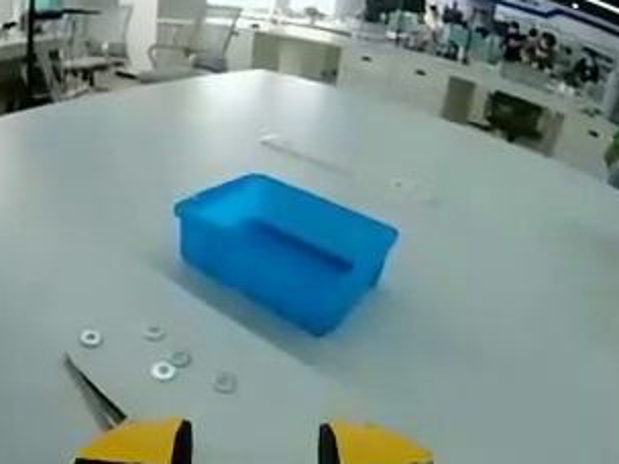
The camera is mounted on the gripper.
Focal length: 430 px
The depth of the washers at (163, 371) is 266mm.
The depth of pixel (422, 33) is 4792mm.
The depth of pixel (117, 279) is 339mm.
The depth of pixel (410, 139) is 874mm.
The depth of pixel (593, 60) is 4302mm.
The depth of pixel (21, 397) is 215mm.
